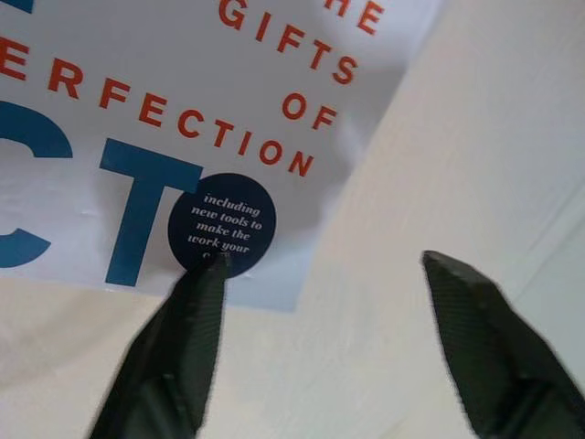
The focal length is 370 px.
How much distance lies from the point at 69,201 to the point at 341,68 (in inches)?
3.22

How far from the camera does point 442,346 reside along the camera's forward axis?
0.333ft

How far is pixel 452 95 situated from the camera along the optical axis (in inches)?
6.11

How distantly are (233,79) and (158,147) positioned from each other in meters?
0.03

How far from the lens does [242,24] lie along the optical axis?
8.9 cm

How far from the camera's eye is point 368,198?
156 mm

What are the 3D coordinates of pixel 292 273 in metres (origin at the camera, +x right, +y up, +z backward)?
(0.000, -0.022, -0.134)

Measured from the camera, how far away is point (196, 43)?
8.7cm

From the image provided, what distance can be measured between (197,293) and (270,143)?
0.148 ft

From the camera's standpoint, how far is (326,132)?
0.11 meters

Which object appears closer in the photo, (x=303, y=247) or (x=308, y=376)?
(x=303, y=247)

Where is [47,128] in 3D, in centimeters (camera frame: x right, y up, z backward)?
(-5.6, 1.9, -8.3)

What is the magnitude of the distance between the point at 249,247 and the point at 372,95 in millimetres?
61

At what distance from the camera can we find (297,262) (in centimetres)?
13.2

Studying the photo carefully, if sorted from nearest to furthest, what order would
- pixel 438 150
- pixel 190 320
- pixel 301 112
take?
1. pixel 190 320
2. pixel 301 112
3. pixel 438 150

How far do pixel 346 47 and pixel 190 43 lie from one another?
0.05 metres

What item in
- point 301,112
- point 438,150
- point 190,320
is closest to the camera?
point 190,320

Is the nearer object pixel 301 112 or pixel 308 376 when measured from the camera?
pixel 301 112

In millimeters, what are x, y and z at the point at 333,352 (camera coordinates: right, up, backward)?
(21, -77, -202)

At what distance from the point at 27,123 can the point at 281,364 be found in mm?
143

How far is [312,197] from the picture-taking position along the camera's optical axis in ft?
0.38

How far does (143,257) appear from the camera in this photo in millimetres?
100

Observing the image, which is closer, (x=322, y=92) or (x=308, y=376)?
(x=322, y=92)
